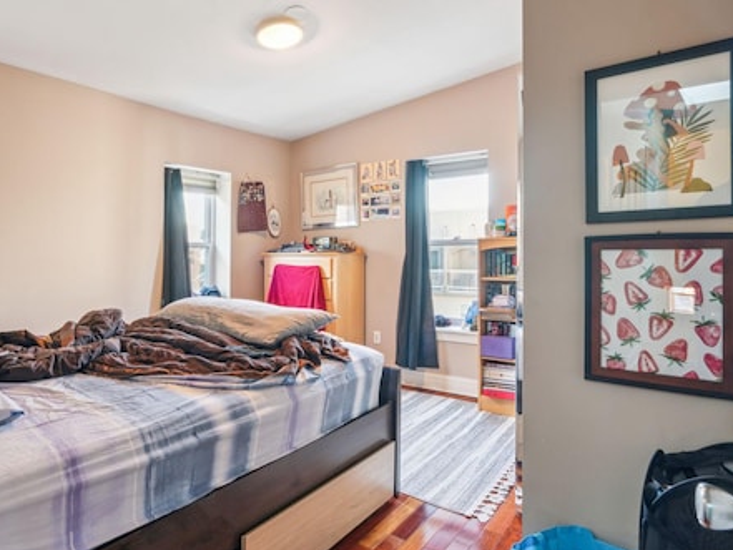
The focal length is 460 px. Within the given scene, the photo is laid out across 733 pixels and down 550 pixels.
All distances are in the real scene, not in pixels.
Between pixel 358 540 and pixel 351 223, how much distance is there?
297 cm

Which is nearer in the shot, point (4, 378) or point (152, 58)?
point (4, 378)

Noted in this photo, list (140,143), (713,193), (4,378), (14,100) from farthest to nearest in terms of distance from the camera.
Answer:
1. (140,143)
2. (14,100)
3. (4,378)
4. (713,193)

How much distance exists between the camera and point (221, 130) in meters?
4.02

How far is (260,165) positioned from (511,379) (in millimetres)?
2958

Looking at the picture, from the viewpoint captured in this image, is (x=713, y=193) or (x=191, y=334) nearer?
(x=713, y=193)

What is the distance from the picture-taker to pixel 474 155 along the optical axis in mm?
3991

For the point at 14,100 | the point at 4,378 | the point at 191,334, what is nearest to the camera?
the point at 4,378

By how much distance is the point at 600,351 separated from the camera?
4.65ft

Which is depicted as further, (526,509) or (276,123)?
(276,123)

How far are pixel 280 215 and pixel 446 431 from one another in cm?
264

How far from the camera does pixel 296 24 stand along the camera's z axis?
2522 millimetres

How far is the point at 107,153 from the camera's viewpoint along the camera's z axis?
3.09m

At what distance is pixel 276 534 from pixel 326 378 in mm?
605

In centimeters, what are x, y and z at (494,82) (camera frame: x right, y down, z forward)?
(101, -157, 380)

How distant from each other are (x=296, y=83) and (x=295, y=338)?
218 cm

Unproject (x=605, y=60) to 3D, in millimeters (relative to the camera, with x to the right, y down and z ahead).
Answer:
(662, -609, 1365)

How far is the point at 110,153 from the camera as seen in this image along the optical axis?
3.11m

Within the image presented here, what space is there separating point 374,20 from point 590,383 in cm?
228

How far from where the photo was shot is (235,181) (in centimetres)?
419

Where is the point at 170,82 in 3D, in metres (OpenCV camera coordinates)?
(-1.40, -1.38, 3.03)

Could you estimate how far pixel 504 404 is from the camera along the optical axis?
3.67 metres

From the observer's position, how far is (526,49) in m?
1.47
